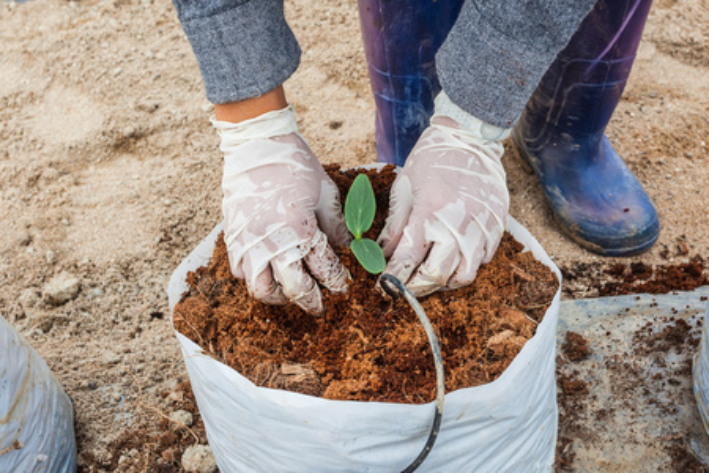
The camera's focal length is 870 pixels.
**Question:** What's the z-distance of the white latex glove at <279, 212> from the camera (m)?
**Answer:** Maybe 0.766 metres.

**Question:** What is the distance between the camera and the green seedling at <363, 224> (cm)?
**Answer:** It's about 76.4 centimetres away.

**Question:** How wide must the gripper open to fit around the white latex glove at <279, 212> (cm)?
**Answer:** Around 10.6 centimetres, I'd say.

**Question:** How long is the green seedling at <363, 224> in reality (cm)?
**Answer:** around 8.6 centimetres

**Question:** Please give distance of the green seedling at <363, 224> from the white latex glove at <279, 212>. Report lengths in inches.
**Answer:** Somewhere around 2.9 inches.

